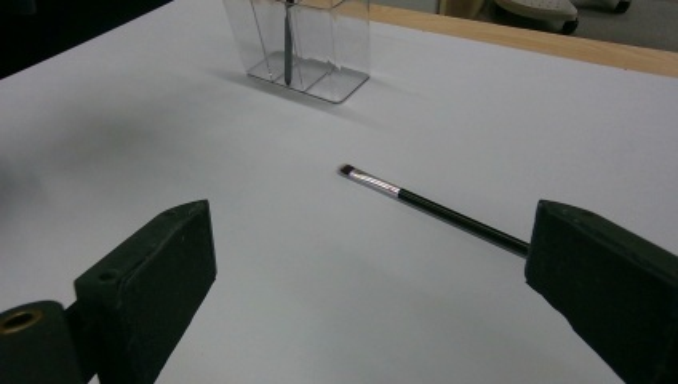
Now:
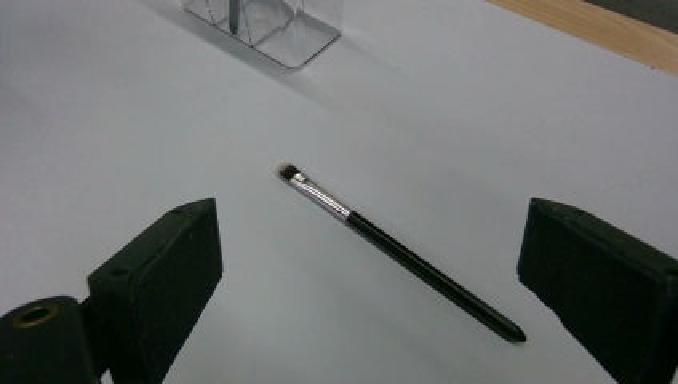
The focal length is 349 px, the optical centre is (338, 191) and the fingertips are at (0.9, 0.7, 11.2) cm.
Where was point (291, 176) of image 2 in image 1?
[349, 172]
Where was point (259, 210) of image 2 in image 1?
[327, 197]
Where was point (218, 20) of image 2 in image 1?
[275, 77]
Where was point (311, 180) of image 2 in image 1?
[365, 172]
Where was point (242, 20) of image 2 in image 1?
[294, 75]
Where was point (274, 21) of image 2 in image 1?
[318, 74]
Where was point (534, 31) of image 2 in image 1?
[524, 57]
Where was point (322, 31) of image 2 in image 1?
[355, 76]
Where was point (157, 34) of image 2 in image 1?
[229, 92]
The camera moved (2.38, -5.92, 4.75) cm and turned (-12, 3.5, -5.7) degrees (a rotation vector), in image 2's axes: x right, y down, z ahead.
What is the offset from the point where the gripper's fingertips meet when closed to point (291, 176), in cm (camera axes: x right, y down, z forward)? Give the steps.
Same point in image 1: (349, 172)
Lens distortion: small
Corrected for the turn = (349, 172) rotated by (12, -3.5, 5.7) degrees = (333, 97)
Disparity in y = 97 - 176 = -79 px
Pixels from centre = 97 - 191 = -94 px
Depth = (focal length * move down - pixels from centre * move ahead) / disparity = (349 * (-5.92) - (-94) * 4.75) / (-79) = (-2066.08 - (-446.5)) / (-79) = -1619.58 / (-79) = 20.5 cm
Right of the camera = (x - centre x) * depth / focal length = (291 - 338) * 20.5 / 349 = -2.8 cm
Down from the camera = (y - centre y) * depth / focal length = (176 - 191) * 20.5 / 349 = -0.9 cm
Offset = (right, down, depth) - fingertips = (-2.8, -0.9, 20.5) - (0.9, 0.7, 11.2) = (-3.7, -1.6, 9.3) cm
Between the fingers? no
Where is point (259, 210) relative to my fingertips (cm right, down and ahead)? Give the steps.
Same point in image 1: (327, 197)
Lens distortion: small
Corrected for the turn = (327, 197) rotated by (12, -3.5, 5.7) degrees = (308, 121)
Disparity in y = 121 - 210 = -89 px
Pixels from centre = 121 - 191 = -70 px
Depth = (focal length * move down - pixels from centre * move ahead) / disparity = (349 * (-5.92) - (-70) * 4.75) / (-89) = (-2066.08 - (-332.5)) / (-89) = -1733.58 / (-89) = 19.5 cm
Right of the camera = (x - centre x) * depth / focal length = (259 - 338) * 19.5 / 349 = -4.4 cm
Down from the camera = (y - centre y) * depth / focal length = (210 - 191) * 19.5 / 349 = 1.1 cm
Offset = (right, down, depth) - fingertips = (-4.4, 1.1, 19.5) - (0.9, 0.7, 11.2) = (-5.3, 0.4, 8.3) cm
Between the fingers? no
